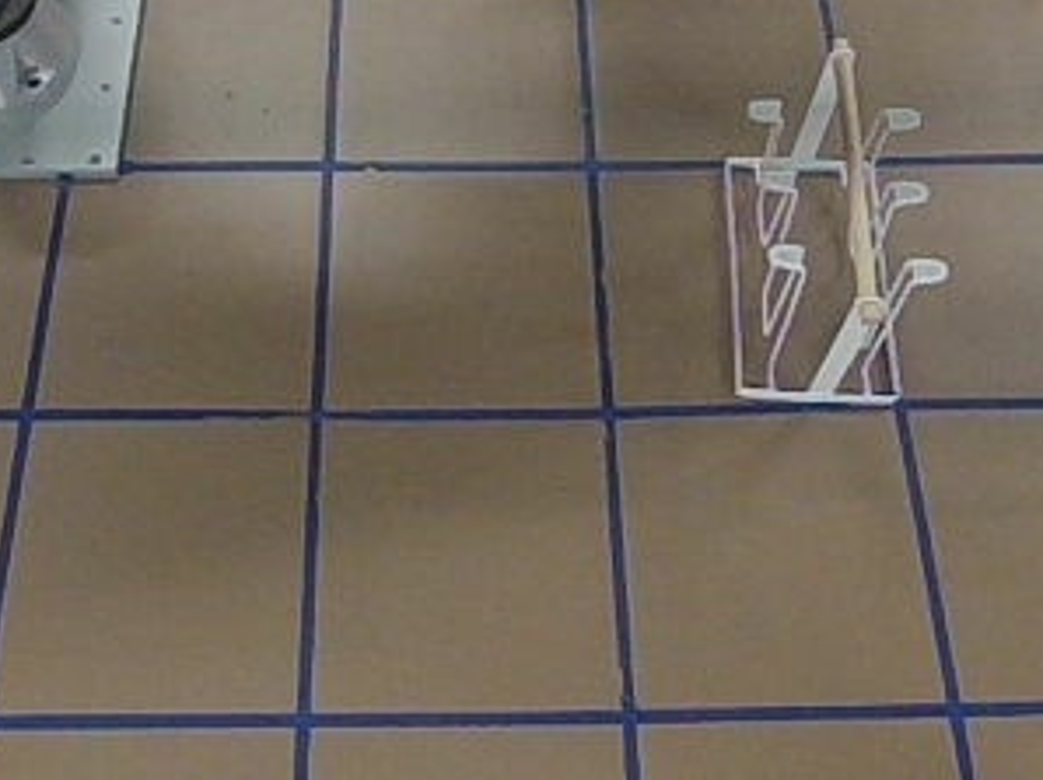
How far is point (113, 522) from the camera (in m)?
1.018
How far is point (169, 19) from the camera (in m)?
1.265
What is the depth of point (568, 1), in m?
1.275
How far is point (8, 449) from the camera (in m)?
1.051
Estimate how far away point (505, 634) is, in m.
0.974
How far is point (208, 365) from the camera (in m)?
1.084
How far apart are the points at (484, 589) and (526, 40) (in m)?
0.529
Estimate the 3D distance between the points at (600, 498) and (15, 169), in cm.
60.1
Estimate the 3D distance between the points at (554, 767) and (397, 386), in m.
0.318
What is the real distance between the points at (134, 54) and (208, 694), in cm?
59.7
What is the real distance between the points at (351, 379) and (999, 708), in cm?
54.9
